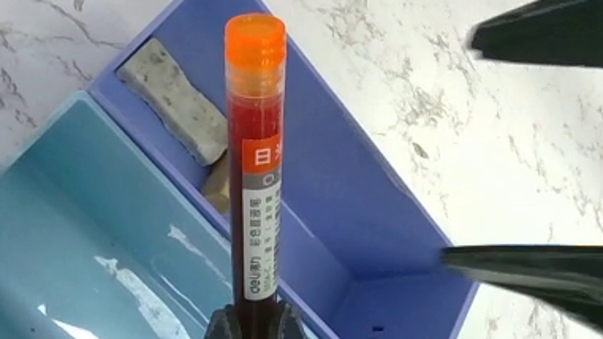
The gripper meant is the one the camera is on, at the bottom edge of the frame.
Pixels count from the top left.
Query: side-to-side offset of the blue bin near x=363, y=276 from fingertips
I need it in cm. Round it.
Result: Right by 5 cm
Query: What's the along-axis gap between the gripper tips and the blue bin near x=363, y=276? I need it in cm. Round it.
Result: Around 11 cm
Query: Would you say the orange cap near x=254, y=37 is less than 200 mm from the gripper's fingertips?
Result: Yes
